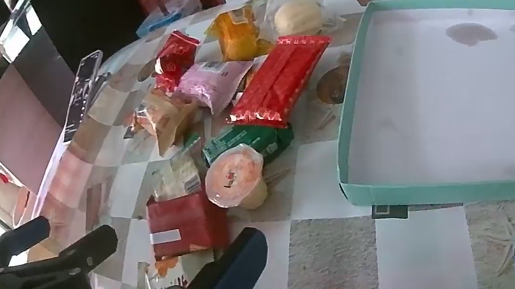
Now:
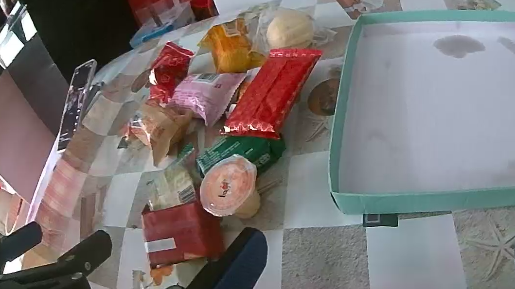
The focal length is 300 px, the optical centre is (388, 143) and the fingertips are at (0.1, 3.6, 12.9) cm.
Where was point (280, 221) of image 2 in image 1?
[287, 212]
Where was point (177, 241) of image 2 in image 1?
[182, 233]
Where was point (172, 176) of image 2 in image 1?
[177, 165]
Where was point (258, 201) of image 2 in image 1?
[265, 191]
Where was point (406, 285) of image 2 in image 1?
[415, 279]
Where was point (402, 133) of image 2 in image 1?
[413, 122]
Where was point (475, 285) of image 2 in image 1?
[486, 280]
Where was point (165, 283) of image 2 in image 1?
[170, 275]
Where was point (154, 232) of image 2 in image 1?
[158, 223]
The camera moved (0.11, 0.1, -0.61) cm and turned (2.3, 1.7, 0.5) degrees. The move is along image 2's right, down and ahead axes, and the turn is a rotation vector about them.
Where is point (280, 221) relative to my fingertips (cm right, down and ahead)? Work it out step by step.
Same point in image 1: (287, 212)
Lens distortion: small
With the camera's turn undone = (287, 212) rotated by (-2.3, -1.7, -0.5) degrees = (277, 227)
Disparity in y = 227 - 221 = 6 px, too small to triangulate
Depth ≈ 20.9 cm
Right of the camera ≈ -8.1 cm
Down from the camera ≈ 5.9 cm
From the fingertips = (right, down, depth) - fingertips = (-8.1, 5.9, 20.9) - (0.1, 3.6, 12.9) = (-8.2, 2.3, 8.0) cm
Between the fingers? no
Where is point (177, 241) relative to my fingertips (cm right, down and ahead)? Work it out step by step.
Same point in image 1: (182, 233)
Lens distortion: too large to triangulate
Depth ≈ 17.1 cm
Right of the camera ≈ -15.4 cm
Down from the camera ≈ 7.2 cm
From the fingertips = (right, down, depth) - fingertips = (-15.4, 7.2, 17.1) - (0.1, 3.6, 12.9) = (-15.5, 3.6, 4.2) cm
Between the fingers? no
